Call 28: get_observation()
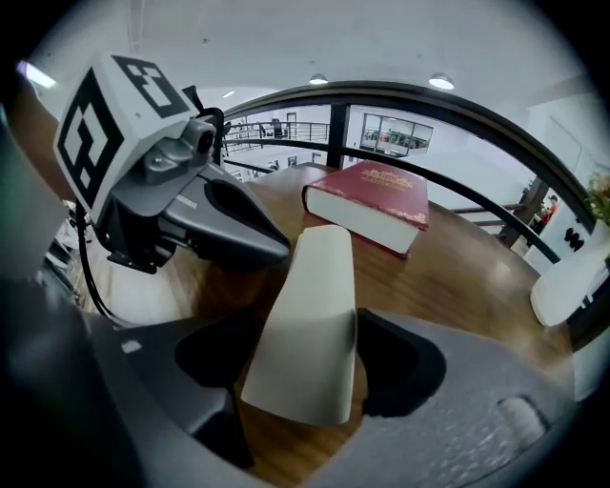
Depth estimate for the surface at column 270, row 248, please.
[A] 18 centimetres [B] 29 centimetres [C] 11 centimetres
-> C
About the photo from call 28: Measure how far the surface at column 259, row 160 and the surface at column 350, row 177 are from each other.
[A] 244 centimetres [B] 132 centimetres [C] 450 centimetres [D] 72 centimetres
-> C
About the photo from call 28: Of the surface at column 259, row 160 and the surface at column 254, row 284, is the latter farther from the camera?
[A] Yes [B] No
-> B
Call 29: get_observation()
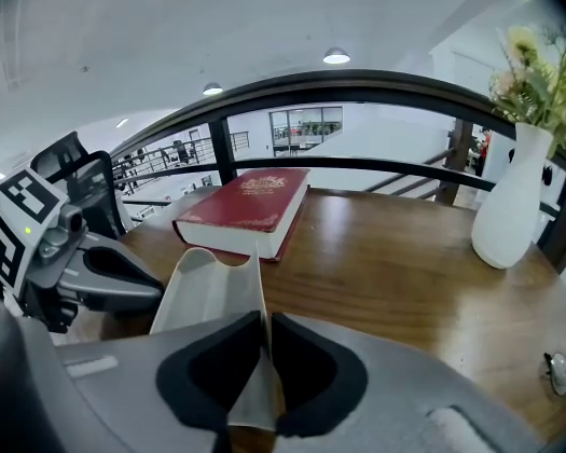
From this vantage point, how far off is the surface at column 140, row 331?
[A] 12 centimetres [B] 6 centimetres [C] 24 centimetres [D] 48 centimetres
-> A
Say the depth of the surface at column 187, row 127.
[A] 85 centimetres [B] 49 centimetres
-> B
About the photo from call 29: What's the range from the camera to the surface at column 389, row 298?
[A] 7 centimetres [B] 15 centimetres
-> B
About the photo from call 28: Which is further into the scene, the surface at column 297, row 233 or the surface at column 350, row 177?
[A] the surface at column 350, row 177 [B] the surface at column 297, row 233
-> A
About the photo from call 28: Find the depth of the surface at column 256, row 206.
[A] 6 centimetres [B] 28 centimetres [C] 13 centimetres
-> C
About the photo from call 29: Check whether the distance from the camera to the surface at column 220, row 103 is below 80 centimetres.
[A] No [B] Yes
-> B
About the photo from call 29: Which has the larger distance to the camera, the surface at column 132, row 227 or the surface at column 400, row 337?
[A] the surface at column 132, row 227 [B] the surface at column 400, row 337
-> A
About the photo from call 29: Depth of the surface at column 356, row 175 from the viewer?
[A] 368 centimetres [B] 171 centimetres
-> B
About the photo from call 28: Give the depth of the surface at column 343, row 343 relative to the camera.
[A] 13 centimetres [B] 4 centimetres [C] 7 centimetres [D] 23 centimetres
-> C
